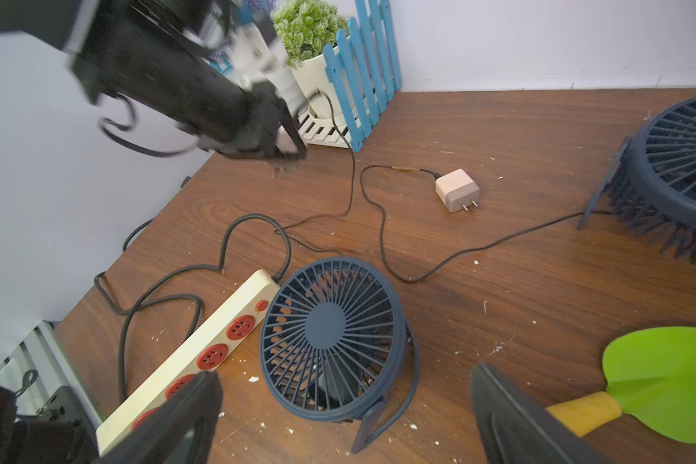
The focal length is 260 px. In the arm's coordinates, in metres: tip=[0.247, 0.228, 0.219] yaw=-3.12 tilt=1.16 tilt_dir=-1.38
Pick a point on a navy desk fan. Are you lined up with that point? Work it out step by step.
Navy desk fan: pixel (331, 324)
Spot straight below the gripper: (415, 426)
Offset right in the picture ≈ -0.043 m
Offset up in the picture ≈ 0.059 m
Picture right, in the arm's axes = (cos(yaw), sin(yaw)) = (cos(-3.12), sin(-3.12)) = (-1.000, -0.022)
Picture up, in the arm's axes = (-sin(yaw), cos(yaw)) = (0.022, -1.000)
Move = offset right · picture right + offset up · picture up = -0.043 · (-1.000, -0.022) + 0.059 · (0.022, -1.000) = (0.044, -0.058) m
Goal = tip + move = (0.247, 0.228) + (0.044, -0.058) = (0.291, 0.170) m
Length of the move = √(0.044² + (-0.058)²) = 0.073 m
Lined up (within 0.02 m)? 0.073 ≥ 0.02, so no
